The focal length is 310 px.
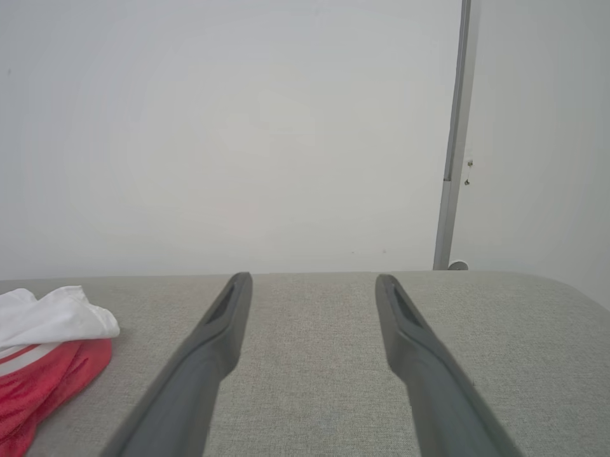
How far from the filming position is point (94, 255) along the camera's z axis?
2.167ft

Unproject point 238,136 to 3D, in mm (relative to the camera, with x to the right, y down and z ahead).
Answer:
(-118, -165, 564)

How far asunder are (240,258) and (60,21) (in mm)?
508

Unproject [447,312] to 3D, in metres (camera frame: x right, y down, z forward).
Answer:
(0.164, 0.098, 0.362)

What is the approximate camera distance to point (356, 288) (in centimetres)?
41.7

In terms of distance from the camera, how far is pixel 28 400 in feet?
0.742

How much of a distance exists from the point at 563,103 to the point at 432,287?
0.466 m

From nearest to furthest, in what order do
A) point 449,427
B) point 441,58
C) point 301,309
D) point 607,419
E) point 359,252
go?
1. point 449,427
2. point 607,419
3. point 301,309
4. point 441,58
5. point 359,252

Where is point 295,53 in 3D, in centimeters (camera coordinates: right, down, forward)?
(-1.6, -28.7, 51.3)

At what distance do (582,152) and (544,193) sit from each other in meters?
0.101

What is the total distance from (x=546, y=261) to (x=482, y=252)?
0.149m

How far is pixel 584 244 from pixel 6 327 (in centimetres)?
95.2

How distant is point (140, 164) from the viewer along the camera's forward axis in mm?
587

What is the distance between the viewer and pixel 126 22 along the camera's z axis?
501mm

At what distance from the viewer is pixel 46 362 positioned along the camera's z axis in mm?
246

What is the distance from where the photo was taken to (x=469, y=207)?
646 millimetres

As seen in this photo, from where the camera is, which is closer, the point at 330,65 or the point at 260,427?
the point at 260,427

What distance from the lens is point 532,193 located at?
0.627 m

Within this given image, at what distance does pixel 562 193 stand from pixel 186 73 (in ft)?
2.482

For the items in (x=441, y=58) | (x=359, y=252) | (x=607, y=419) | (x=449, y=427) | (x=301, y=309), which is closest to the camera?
(x=449, y=427)

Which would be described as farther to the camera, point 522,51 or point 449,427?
point 522,51

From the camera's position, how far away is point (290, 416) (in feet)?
0.808

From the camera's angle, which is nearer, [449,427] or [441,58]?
[449,427]
